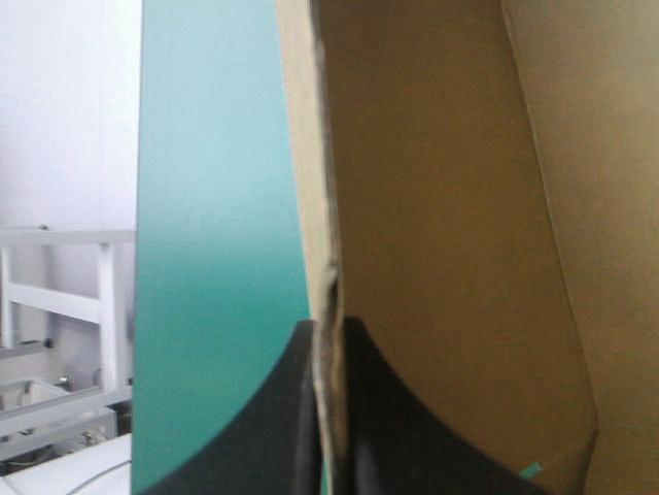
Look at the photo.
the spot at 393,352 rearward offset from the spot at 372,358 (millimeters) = 61
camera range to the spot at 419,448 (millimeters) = 68
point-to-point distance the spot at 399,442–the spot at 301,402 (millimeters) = 18
